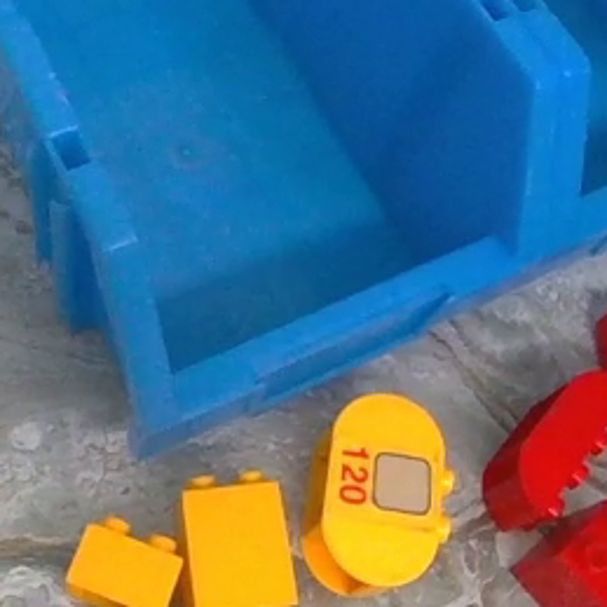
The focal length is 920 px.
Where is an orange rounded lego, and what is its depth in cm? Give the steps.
Position in the image: (378, 526)
Endpoints: (373, 591), (385, 394)
Size in pixels = sqrt((385 - 373)**2 + (591 - 394)**2) = 197 px
Actual size ~ 6.4 cm
Depth = focal length * actual size / size in pixels = 920 * 6.4 / 197 = 29.9 cm
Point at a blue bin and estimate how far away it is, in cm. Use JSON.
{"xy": [362, 17], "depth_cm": 34.2}
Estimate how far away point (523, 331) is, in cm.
36.4
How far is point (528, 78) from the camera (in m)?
0.274
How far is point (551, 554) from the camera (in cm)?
29.9
